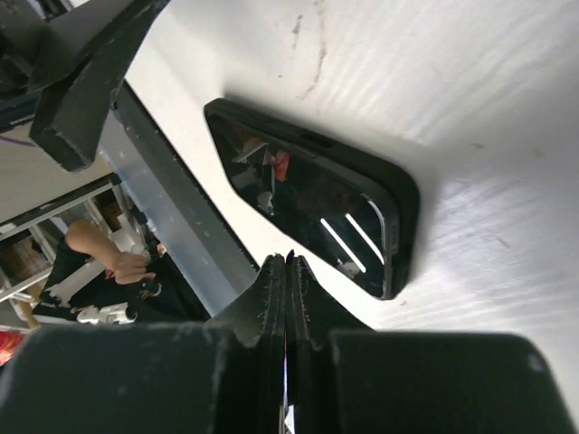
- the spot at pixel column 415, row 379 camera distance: 31 mm
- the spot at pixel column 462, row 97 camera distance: 104 mm
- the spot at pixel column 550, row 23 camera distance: 80 mm
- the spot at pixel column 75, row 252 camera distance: 1034 mm
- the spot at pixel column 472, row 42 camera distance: 94 mm
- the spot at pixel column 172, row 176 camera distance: 443 mm
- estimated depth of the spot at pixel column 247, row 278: 407 mm
